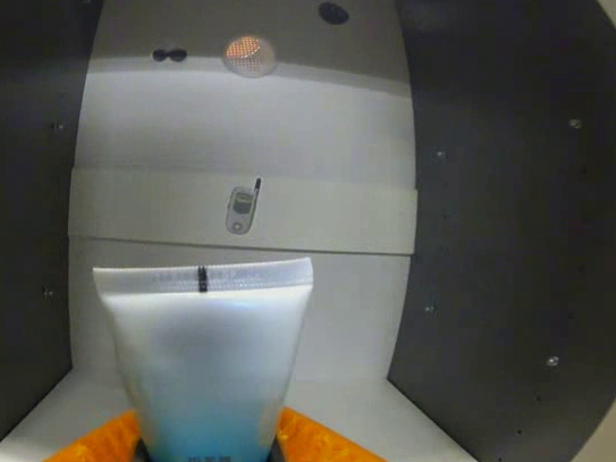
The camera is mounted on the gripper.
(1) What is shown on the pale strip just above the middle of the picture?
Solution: It is a small picture or sticker of an old-style mobile phone with an antenna.
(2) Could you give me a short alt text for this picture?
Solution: Squeeze tube held before a pale panel with dark sides
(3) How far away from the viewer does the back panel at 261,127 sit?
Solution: 33.5 cm
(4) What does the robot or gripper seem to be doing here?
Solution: It seems to be holding a squeeze tube inside a box-like compartment.
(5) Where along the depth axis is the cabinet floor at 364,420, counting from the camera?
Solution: 28.7 cm
